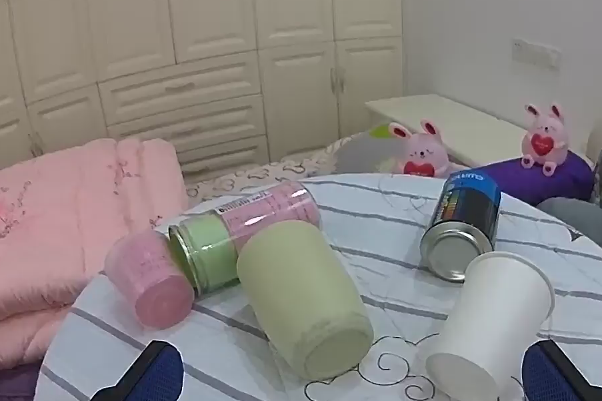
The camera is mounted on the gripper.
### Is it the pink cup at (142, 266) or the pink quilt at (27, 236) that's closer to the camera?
the pink cup

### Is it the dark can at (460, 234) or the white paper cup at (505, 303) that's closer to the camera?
the white paper cup

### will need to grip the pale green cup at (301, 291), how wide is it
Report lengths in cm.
around 7.0cm

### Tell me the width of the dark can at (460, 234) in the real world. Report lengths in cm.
around 5.7cm

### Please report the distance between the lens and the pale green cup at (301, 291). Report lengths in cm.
around 26.5cm

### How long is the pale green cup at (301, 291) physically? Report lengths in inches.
around 4.6in

